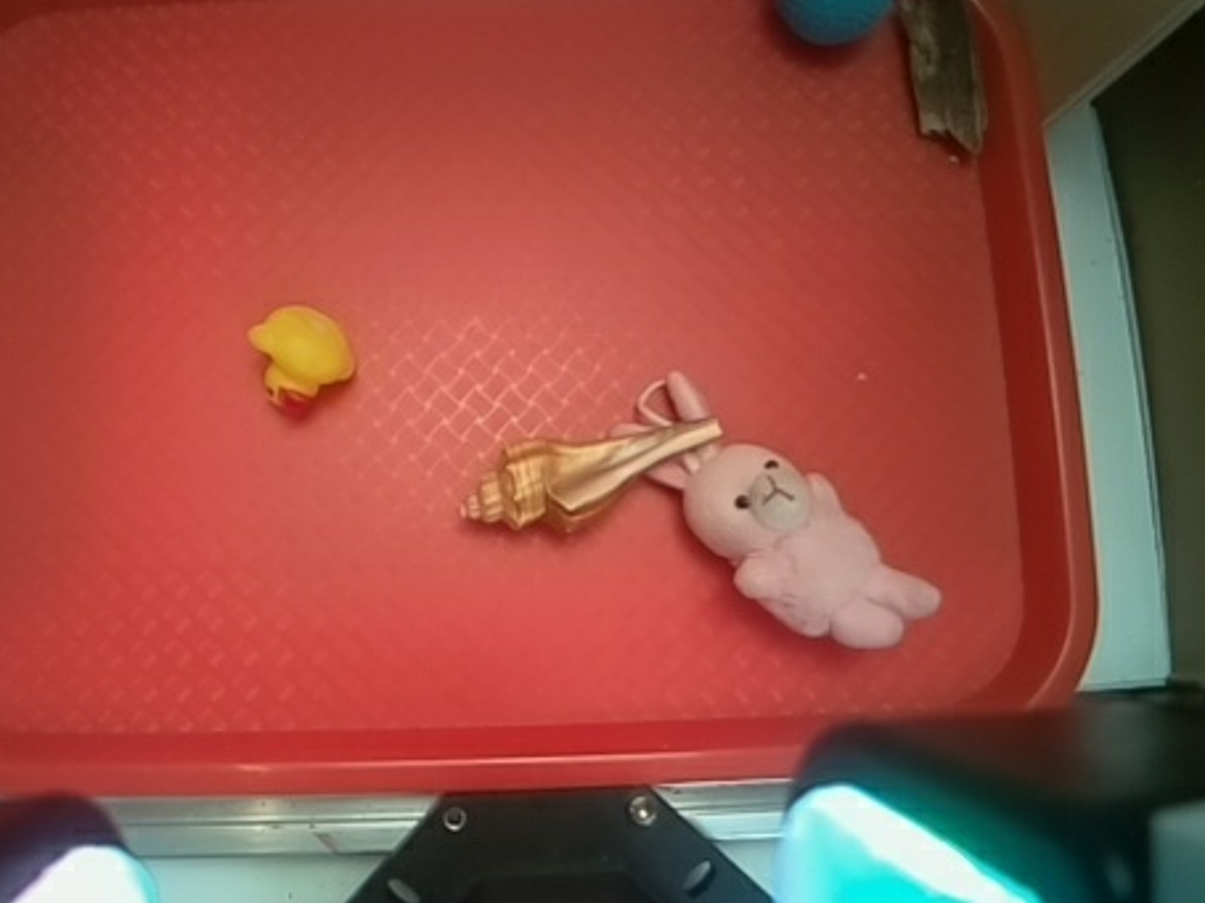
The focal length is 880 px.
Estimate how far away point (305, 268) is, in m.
0.301
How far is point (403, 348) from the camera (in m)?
0.299
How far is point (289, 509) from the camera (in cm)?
29.4
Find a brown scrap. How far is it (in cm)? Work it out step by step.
Location: (941, 64)
Edges: (908, 74), (978, 62)
Span in the image = √((978 − 908)² + (74 − 62)²) = 71 px
True span ≈ 2.4 cm
Distance = focal length × true span / span in the image = 880 × 2.4 / 71 = 29.7 cm
